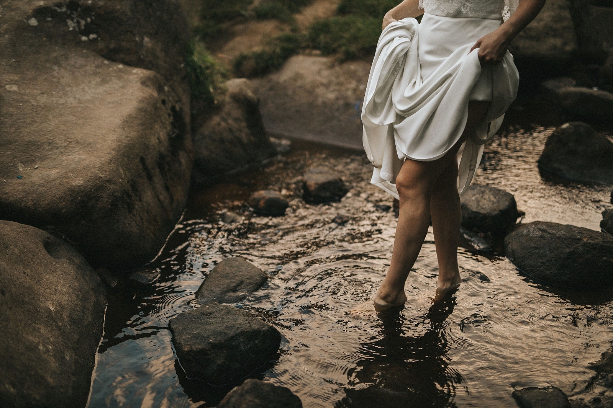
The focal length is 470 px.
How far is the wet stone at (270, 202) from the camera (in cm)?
389.1
